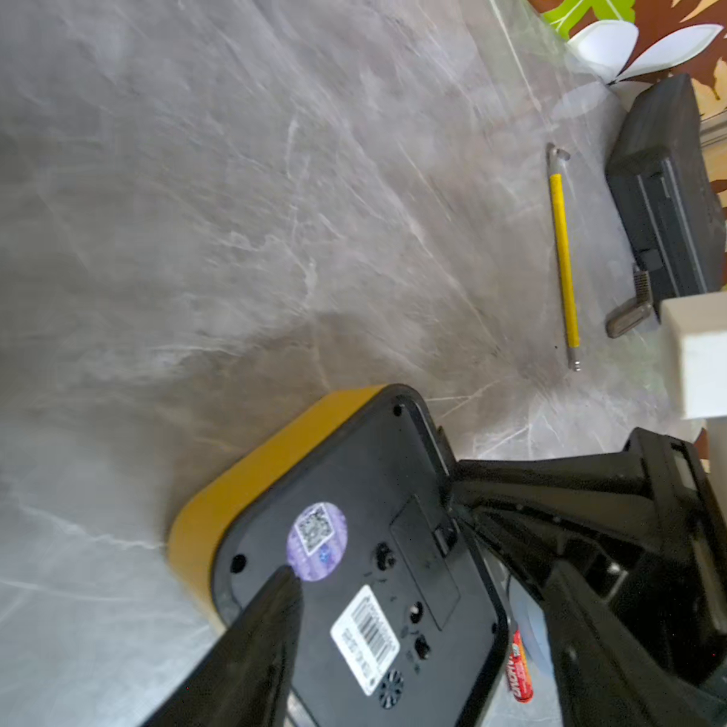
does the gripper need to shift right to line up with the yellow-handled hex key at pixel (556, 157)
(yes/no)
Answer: Yes
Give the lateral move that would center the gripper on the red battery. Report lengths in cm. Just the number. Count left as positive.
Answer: -6.0
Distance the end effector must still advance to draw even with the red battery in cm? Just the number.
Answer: 8.3
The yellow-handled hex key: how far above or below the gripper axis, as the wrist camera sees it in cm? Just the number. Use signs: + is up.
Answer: 7.5
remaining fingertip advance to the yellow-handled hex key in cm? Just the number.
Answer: 32.8
